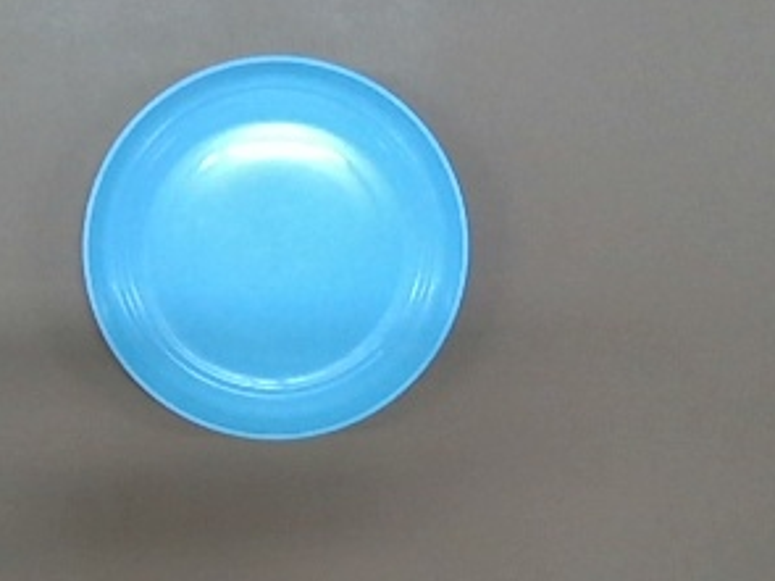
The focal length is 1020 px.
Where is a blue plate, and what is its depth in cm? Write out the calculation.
Location: (277, 216)
Edge pixels: (85, 248), (466, 248)
Size in pixels = 466 - 85 = 381 px
Actual size ≈ 19.7 cm
Depth = focal length * actual size / size in pixels = 1020 * 19.7 / 381 = 52.7 cm
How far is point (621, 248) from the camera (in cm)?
56.3
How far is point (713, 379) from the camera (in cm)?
58.3
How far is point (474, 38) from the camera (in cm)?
53.5
